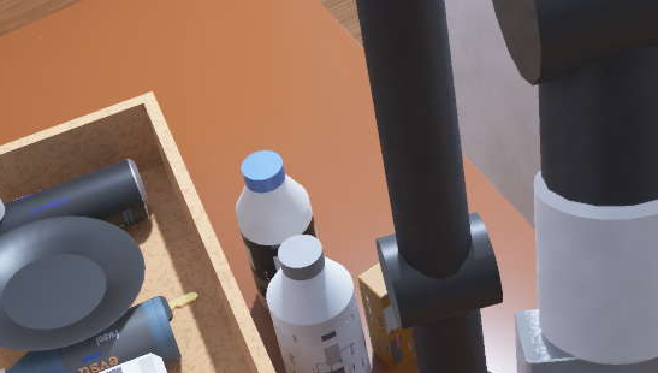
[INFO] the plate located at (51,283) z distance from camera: 42.1 in
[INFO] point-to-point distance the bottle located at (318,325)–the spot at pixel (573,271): 20.2 in
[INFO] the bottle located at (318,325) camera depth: 37.3 in
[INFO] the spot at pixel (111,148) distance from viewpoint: 46.7 in
